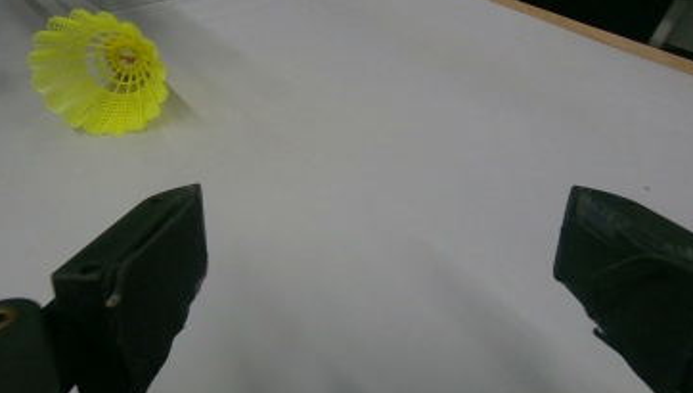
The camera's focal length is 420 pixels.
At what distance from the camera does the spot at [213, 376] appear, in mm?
It's 143 mm away.
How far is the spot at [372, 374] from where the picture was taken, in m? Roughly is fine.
It's about 0.15 m away.
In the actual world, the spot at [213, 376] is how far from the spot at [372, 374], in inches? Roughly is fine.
Approximately 2 in.
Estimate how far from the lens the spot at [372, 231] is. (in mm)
Approximately 195 mm.
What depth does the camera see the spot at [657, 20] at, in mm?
The camera is 1387 mm from the spot at [657, 20].
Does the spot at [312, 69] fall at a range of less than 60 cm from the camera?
Yes.
